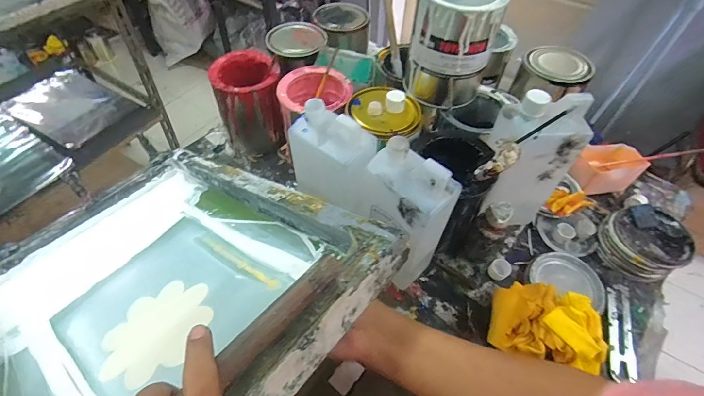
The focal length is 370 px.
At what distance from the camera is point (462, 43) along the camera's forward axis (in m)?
0.443

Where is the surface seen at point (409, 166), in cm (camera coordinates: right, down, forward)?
(6.0, -3.3, 38.6)

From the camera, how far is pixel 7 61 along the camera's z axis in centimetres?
179.5

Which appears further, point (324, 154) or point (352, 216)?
point (324, 154)

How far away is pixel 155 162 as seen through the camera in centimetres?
57.3

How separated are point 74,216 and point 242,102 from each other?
0.283 m

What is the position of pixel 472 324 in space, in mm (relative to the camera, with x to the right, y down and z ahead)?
(163, 172, 499)

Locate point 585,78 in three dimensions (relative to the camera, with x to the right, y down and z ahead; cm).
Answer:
(35.6, -18.2, 56.4)

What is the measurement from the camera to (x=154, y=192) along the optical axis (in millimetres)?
559

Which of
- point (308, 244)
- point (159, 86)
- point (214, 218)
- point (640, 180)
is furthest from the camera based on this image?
point (159, 86)

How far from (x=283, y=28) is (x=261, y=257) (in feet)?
1.408

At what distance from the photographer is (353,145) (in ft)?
1.342

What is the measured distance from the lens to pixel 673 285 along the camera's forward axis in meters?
1.506

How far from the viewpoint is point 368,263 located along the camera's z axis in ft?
1.042

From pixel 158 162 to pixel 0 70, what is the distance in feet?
6.248

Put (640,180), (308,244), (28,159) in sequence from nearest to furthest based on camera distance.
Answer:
1. (308,244)
2. (640,180)
3. (28,159)

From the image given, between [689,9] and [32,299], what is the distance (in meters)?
2.014

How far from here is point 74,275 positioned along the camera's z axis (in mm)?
463

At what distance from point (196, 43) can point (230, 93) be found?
1801mm

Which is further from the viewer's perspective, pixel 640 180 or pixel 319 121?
pixel 640 180

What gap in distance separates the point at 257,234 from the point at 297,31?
15.78 inches

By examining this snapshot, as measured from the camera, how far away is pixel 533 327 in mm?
420

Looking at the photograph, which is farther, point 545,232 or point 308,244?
point 545,232
